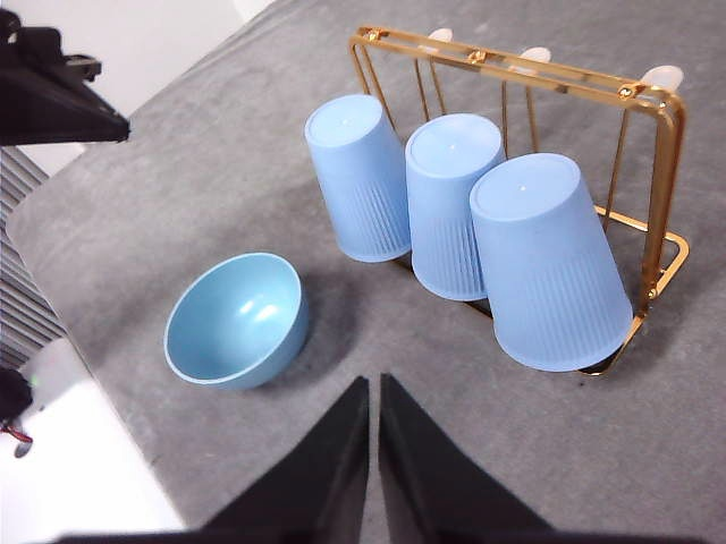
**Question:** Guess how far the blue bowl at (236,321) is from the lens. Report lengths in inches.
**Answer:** Maybe 17.8in.

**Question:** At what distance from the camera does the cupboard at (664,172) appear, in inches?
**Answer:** Depth: 9.9in.

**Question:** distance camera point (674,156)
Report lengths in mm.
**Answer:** Depth: 244mm.

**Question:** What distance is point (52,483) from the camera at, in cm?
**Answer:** The camera is 43.5cm from point (52,483).

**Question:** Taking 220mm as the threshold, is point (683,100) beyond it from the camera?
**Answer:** Yes

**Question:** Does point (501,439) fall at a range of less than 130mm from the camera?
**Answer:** No

